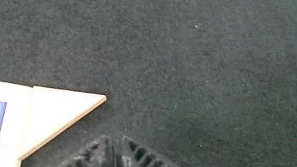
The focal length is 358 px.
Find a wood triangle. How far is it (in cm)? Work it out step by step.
Pixel: (56, 117)
Edge pixels: (33, 86), (65, 130)
Size in the image = √((65 − 33)² + (130 − 86)²) = 54 px
Real size ≈ 2.6 cm
Depth = focal length × real size ÷ size in the image = 358 × 2.6 ÷ 54 = 17.2 cm
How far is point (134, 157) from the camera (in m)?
0.12
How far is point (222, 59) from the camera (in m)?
0.20
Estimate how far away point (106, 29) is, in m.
0.19
